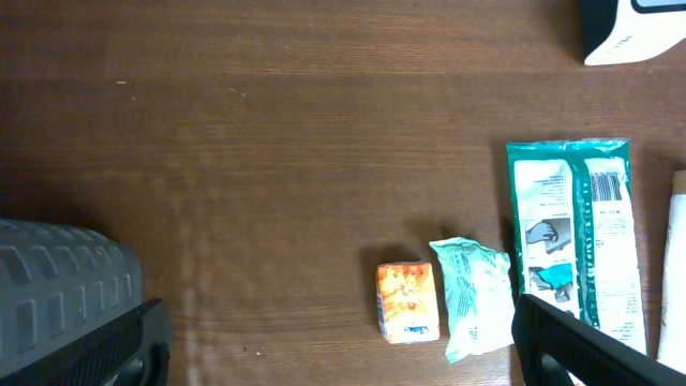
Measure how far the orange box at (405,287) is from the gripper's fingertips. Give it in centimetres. 25.4 cm
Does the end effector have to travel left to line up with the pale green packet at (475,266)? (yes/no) no
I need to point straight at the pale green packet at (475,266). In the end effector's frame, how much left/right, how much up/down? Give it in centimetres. right 12.2 cm, then down 13.0 cm
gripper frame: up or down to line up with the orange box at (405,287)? down
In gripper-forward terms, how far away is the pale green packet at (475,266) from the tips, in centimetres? 18.9 cm
